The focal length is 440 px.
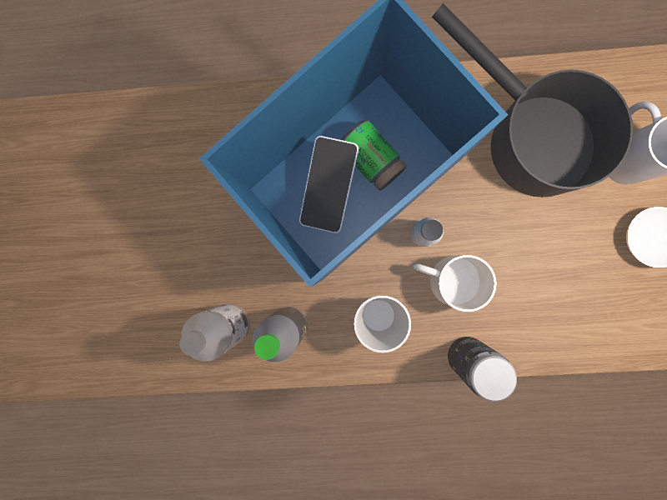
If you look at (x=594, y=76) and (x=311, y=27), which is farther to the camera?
(x=311, y=27)

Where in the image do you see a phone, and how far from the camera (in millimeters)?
(328, 184), 677 millimeters

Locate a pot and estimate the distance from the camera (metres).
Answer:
(551, 123), 0.712 metres

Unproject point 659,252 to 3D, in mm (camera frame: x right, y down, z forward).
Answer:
(514, 5, 696)

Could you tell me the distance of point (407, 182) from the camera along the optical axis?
2.368ft

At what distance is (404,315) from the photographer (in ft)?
2.086

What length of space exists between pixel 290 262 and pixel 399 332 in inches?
9.17

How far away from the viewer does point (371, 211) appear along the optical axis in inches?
28.48

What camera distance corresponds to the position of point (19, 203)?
75.6 cm

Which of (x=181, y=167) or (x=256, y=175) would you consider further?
(x=181, y=167)

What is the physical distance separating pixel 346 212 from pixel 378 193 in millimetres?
62

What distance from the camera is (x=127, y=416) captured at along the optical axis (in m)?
1.487

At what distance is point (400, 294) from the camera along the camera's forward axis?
2.364ft

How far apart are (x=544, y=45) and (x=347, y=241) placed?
3.904ft

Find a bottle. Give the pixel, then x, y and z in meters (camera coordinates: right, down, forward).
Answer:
(279, 334), at (-0.069, 0.109, 0.567)

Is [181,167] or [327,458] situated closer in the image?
[181,167]

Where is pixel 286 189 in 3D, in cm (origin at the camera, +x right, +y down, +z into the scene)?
(-7.8, -10.0, 73.1)

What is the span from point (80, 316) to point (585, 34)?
1.655 meters

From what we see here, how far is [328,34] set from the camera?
148.7cm

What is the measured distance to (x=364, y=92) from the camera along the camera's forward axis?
28.69 inches
